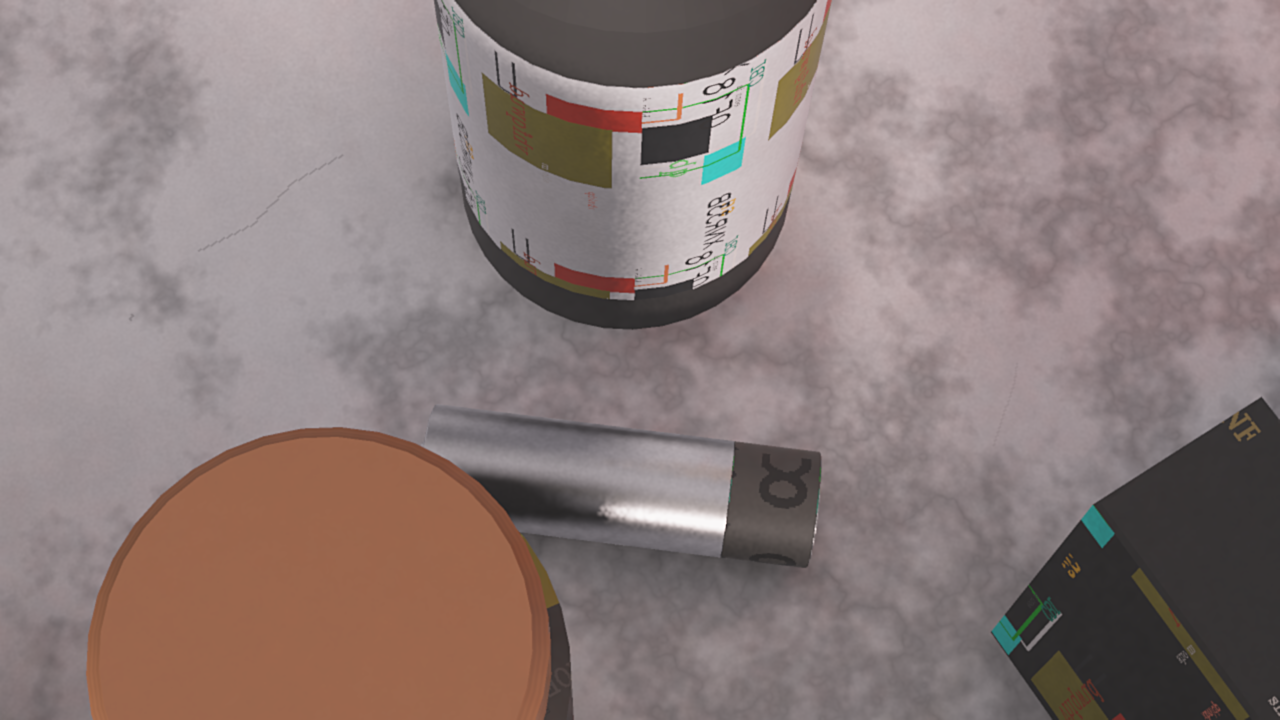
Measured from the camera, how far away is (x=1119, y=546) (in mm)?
287

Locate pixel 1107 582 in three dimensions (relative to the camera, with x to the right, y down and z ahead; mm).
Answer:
(69, 33, 299)

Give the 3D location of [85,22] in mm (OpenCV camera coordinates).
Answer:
(-111, -68, 404)

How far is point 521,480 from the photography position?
1.151ft

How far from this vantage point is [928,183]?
39.5 centimetres

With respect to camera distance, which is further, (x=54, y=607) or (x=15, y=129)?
(x=15, y=129)

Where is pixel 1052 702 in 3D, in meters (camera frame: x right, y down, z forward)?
(0.072, 0.060, 0.352)

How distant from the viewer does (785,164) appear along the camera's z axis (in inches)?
13.79

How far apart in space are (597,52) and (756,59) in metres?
0.026

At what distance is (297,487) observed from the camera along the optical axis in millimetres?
248

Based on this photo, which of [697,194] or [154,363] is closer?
[697,194]

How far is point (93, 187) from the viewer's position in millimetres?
391

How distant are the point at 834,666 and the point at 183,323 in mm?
138

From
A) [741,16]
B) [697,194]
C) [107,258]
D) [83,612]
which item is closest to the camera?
[741,16]

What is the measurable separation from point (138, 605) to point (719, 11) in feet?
0.367

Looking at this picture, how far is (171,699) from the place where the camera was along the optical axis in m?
0.238

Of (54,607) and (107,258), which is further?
(107,258)

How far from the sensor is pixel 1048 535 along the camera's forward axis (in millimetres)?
370

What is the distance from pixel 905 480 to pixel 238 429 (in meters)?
0.124

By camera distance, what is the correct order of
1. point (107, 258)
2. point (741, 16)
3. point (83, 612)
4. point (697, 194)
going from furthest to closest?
point (107, 258)
point (83, 612)
point (697, 194)
point (741, 16)

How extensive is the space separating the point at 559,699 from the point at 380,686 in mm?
28

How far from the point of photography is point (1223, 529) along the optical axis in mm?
286

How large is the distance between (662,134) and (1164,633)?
105 millimetres
